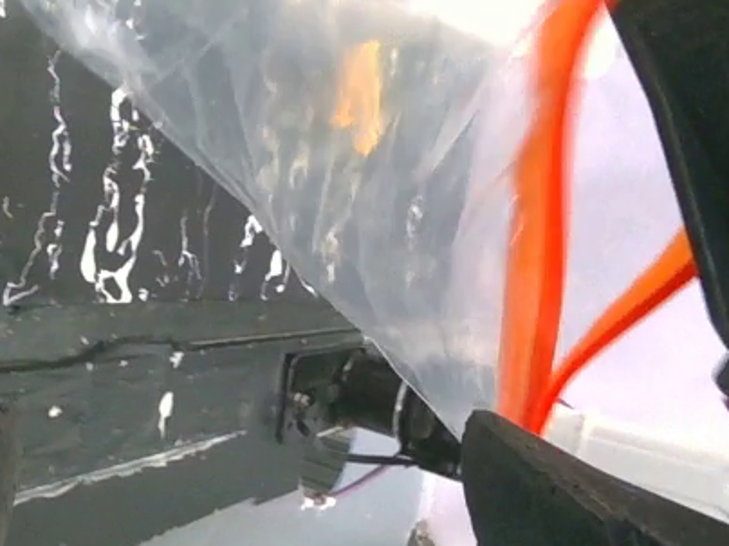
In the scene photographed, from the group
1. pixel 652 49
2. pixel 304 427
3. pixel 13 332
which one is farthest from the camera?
pixel 304 427

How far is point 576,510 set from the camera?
9.7cm

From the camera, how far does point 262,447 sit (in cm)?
56.4

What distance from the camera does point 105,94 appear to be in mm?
375

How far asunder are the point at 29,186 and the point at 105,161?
4.9 centimetres

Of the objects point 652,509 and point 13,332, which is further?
point 13,332

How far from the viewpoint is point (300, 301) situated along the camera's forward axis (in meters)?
0.584

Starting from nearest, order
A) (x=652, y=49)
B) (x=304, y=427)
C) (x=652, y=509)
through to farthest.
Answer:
(x=652, y=509) → (x=652, y=49) → (x=304, y=427)

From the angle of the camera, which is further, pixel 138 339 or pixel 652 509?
pixel 138 339

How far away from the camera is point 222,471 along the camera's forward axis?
52.1 centimetres

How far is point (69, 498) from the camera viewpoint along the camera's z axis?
39.2 cm

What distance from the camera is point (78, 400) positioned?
0.393m

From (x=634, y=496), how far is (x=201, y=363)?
0.410 metres

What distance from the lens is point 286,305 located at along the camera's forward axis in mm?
564

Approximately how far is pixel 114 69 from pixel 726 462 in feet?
1.397

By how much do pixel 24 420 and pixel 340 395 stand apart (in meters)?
0.310

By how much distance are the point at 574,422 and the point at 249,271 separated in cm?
24.6

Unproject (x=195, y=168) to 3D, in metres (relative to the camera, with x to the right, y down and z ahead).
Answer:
(-0.098, -0.060, 0.446)

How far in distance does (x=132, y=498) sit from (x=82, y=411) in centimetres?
7.4

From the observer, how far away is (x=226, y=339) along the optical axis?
0.505m

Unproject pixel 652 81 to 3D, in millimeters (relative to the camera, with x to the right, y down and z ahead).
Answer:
(54, -36, 161)

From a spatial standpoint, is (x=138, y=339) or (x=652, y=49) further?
(x=138, y=339)

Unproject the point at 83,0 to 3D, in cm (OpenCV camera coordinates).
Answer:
(-12.9, -12.5, 35.1)
